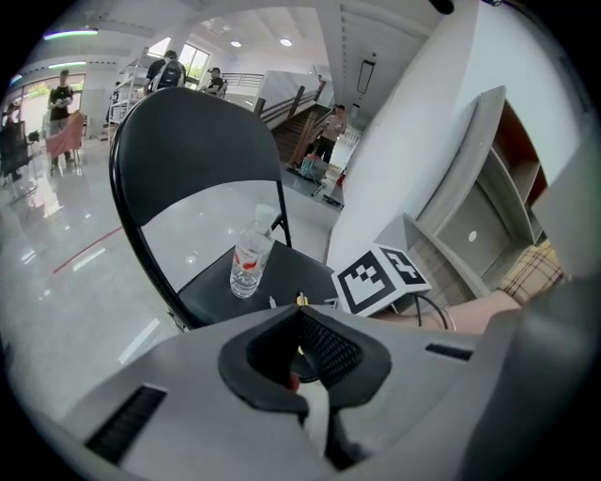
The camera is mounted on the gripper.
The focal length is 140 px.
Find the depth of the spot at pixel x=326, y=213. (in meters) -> 1.658 m
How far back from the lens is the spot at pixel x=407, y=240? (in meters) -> 0.463 m
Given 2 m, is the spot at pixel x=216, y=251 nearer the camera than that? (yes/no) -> yes
